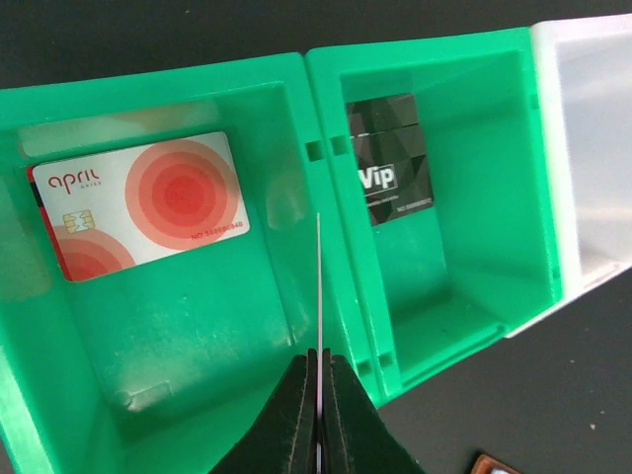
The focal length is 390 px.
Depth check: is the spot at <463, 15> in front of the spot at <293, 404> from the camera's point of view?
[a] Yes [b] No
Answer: [b] No
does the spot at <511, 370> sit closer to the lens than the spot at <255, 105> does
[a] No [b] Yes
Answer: [a] No
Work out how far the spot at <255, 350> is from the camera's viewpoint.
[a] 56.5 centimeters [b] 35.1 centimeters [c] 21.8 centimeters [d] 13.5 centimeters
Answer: [c] 21.8 centimeters
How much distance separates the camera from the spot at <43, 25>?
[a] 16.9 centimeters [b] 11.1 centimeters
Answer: [a] 16.9 centimeters
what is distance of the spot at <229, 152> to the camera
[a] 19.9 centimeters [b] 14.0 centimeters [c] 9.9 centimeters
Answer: [a] 19.9 centimeters
